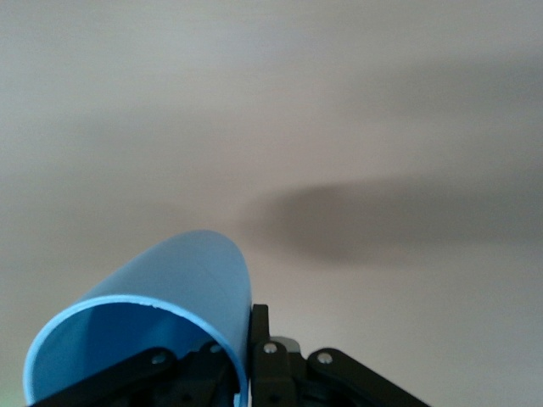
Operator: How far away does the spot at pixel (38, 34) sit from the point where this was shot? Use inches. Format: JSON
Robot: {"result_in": 10.2}
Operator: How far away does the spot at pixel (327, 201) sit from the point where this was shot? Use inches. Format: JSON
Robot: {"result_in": 10.8}
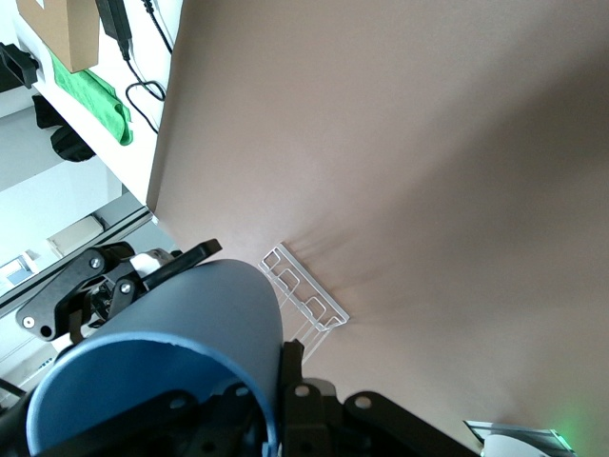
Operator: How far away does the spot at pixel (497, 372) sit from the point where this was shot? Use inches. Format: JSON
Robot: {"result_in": 24.8}
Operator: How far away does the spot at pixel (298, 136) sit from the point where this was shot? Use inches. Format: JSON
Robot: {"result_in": 23.2}
